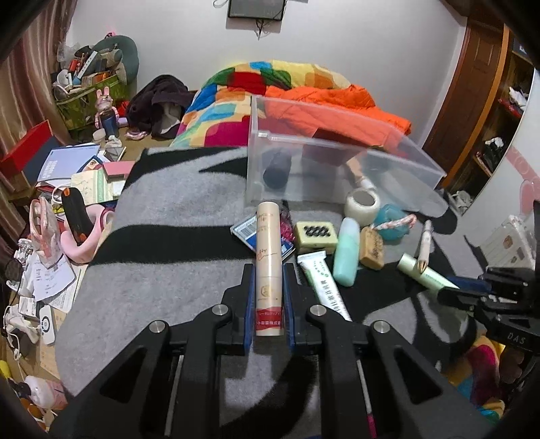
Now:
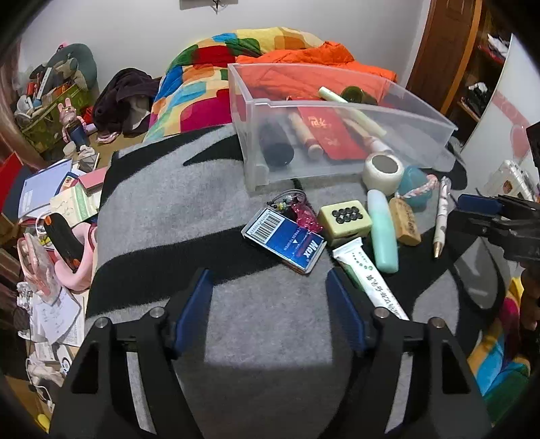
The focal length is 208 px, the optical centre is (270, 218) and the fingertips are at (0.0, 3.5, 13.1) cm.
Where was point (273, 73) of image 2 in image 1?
[295, 109]
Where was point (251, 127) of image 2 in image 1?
[254, 152]
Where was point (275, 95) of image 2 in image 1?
[294, 129]
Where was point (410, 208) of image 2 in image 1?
[381, 239]
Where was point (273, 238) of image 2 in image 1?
[252, 237]
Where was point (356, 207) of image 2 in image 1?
[326, 227]
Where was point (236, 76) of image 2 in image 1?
[254, 108]
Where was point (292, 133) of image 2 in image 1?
[291, 163]
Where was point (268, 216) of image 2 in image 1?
[253, 221]
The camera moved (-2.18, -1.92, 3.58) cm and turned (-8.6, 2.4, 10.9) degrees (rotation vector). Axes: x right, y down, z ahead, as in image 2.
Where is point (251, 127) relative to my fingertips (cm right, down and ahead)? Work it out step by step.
In image 1: (254, 152)
Lens distortion: small
Corrected for the turn = (254, 152) rotated by (8.6, -2.4, -10.9) degrees = (228, 121)
Parallax in x = 228 - 251 = -23 px
Pixels from centre = 228 - 270 = -42 px
Depth = (focal length × move right - pixels from centre × move ahead) / parallax = (208 × (-2.18) - (-42) × 3.58) / (-23) = (-453.44 - (-150.36)) / (-23) = -303.08 / (-23) = 13.2 cm
Right of the camera ≈ -1.3 cm
Down from the camera ≈ -6.2 cm
Offset = (right, down, depth) - fingertips = (-1.3, -6.2, 13.2) - (0.0, 3.5, 13.1) = (-1.3, -9.7, 0.1) cm
Between the fingers? no
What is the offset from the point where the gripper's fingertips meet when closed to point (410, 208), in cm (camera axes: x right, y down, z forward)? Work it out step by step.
In image 1: (381, 239)
Lens distortion: too large to triangulate
Depth ≈ 15.1 cm
Right of the camera ≈ 12.2 cm
Down from the camera ≈ -0.8 cm
Offset = (right, down, depth) - fingertips = (12.2, -0.8, 15.1) - (0.0, 3.5, 13.1) = (12.2, -4.3, 2.0) cm
Between the fingers? no
